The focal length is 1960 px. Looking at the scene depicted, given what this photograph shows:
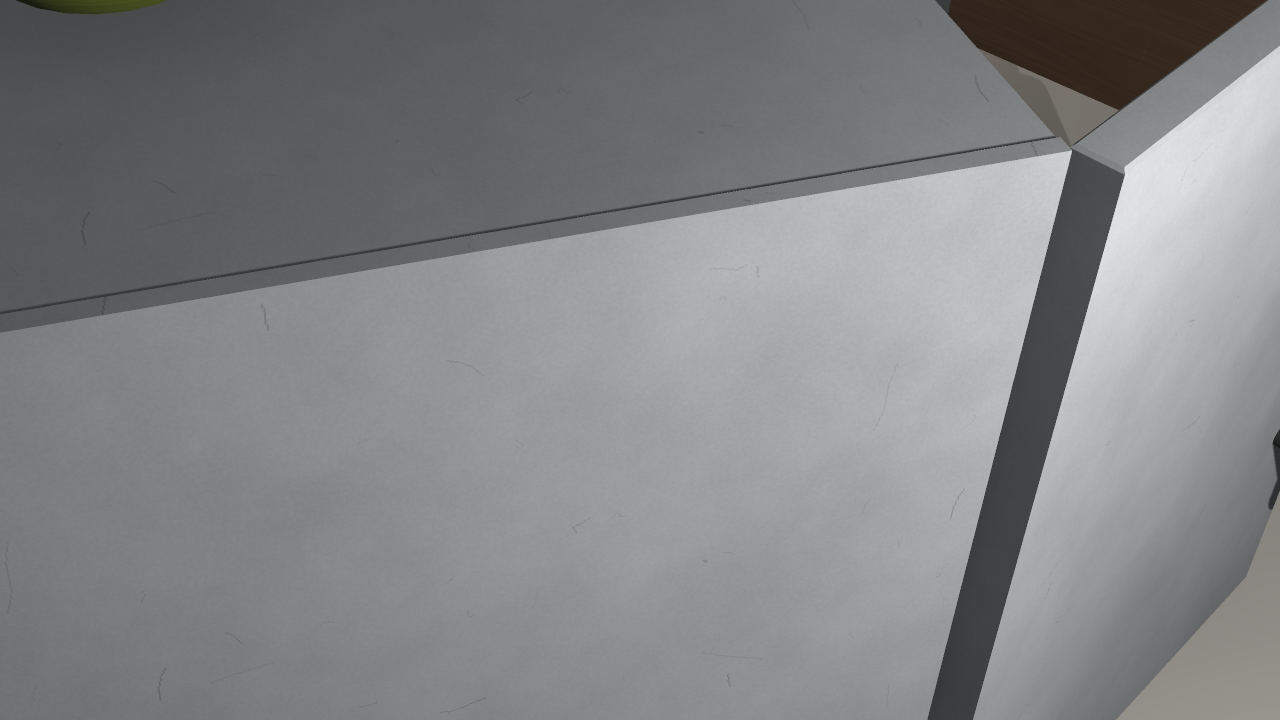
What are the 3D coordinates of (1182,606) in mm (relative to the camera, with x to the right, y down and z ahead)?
(188, 86, 682)

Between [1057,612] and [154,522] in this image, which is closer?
[154,522]

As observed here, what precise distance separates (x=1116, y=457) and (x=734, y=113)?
16.5 cm

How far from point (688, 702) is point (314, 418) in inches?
6.06

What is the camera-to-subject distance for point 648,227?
1.294ft

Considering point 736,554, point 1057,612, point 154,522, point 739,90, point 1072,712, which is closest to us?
point 154,522

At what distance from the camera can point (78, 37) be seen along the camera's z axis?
432 mm

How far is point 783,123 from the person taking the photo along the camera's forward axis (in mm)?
424

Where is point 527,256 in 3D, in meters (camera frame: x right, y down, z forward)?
(-0.022, -0.020, 0.388)

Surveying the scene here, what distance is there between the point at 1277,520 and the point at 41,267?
54.9cm

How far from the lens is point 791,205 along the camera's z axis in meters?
0.404

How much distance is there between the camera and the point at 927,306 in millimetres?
439

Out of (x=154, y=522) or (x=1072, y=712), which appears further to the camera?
(x=1072, y=712)

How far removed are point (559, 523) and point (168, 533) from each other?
0.088 m

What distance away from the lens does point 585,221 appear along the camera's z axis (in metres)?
0.393

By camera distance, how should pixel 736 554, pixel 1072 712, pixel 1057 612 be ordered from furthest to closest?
pixel 1072 712, pixel 1057 612, pixel 736 554

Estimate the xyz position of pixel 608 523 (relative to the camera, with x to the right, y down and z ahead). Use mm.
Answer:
(-7, 37, 449)

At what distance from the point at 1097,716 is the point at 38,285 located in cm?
42.0

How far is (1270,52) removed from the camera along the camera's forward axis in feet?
1.509

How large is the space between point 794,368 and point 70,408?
15.6 cm

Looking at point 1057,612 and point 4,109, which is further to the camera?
point 1057,612

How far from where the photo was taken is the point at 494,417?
16.29 inches

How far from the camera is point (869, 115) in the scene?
429 mm
